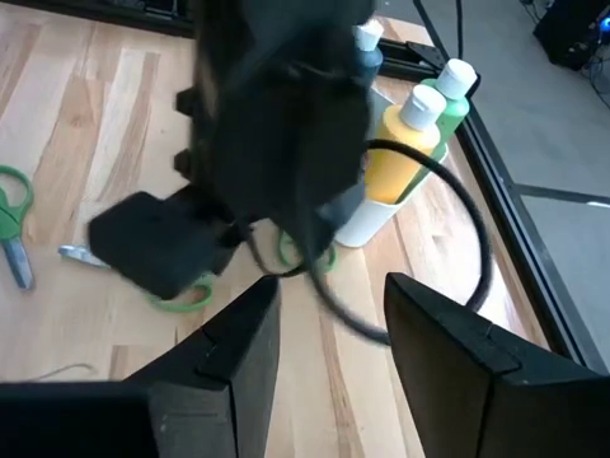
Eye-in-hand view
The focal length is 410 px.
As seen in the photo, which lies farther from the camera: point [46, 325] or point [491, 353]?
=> point [46, 325]
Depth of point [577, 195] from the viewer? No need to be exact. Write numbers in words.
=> two hundred twenty-one centimetres
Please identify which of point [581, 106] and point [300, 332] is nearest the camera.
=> point [300, 332]
